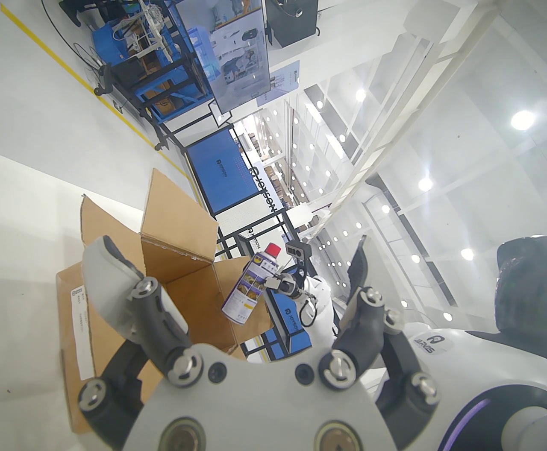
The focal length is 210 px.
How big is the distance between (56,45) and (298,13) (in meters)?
3.00

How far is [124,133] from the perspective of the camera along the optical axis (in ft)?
6.84

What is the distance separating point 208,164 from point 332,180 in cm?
395.5

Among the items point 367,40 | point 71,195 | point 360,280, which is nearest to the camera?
point 360,280

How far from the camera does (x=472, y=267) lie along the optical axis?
387.0 cm

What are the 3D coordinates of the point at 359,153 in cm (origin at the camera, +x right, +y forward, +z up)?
(254.1, 524.3, 195.7)

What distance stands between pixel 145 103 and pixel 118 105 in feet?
1.07

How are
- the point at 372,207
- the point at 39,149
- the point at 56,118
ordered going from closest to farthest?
1. the point at 39,149
2. the point at 56,118
3. the point at 372,207

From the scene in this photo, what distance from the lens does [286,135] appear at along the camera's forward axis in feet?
19.25

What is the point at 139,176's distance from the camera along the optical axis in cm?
200.6

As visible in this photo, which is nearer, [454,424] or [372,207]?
[454,424]

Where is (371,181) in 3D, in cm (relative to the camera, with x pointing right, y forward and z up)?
(314.6, 576.7, 135.7)

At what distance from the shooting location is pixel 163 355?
6.3 cm

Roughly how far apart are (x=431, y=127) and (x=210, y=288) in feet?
18.38

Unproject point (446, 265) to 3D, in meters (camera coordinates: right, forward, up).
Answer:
(4.175, 4.400, -0.815)

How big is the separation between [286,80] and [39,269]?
4284mm

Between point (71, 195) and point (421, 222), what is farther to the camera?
point (421, 222)

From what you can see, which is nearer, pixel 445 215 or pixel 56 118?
pixel 56 118

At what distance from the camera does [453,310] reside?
174.23 inches

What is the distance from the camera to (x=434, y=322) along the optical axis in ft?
15.57

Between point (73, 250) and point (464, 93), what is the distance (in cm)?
574.7

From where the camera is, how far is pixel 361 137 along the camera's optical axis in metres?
5.04

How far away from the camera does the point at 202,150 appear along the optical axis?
151.39 inches
